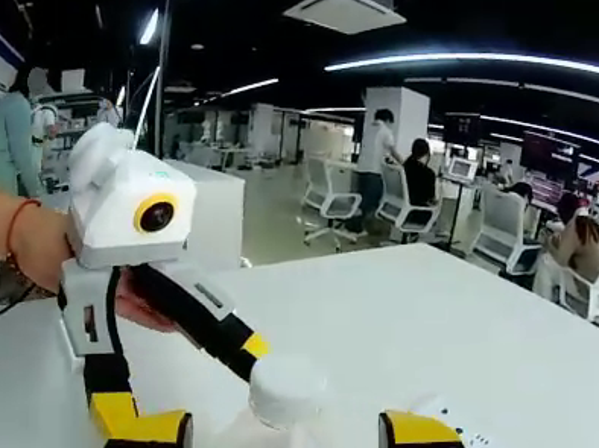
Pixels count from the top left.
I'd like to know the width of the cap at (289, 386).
3.0 cm
